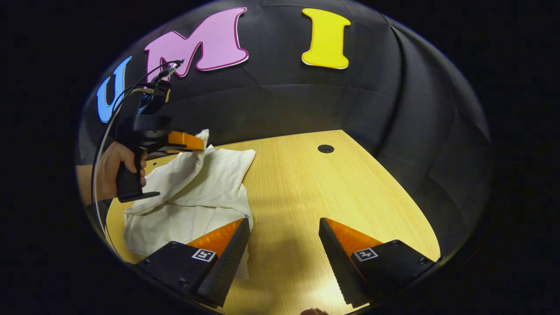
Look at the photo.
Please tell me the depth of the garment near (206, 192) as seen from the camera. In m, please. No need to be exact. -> 0.31 metres
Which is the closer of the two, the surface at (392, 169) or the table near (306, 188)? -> The table near (306, 188)
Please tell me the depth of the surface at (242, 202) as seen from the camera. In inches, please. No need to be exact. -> 11 inches
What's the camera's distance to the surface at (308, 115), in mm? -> 478 millimetres
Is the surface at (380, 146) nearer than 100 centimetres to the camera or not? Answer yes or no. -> Yes
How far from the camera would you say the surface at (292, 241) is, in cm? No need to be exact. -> 21 centimetres
